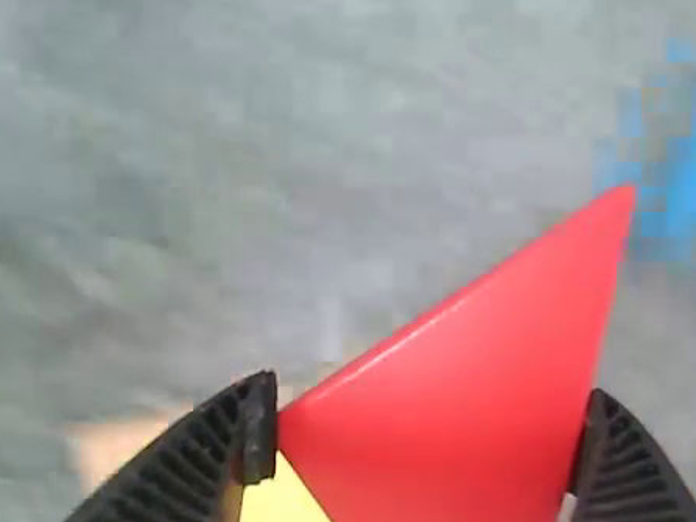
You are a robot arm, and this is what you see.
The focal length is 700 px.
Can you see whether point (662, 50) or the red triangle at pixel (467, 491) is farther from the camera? point (662, 50)
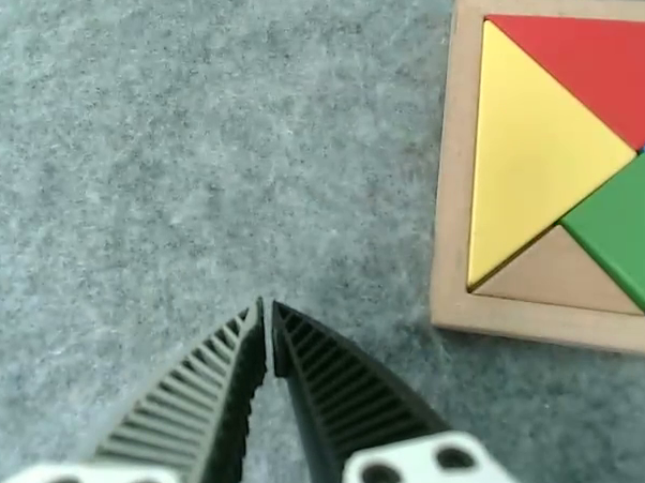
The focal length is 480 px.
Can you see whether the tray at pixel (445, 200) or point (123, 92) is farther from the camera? point (123, 92)
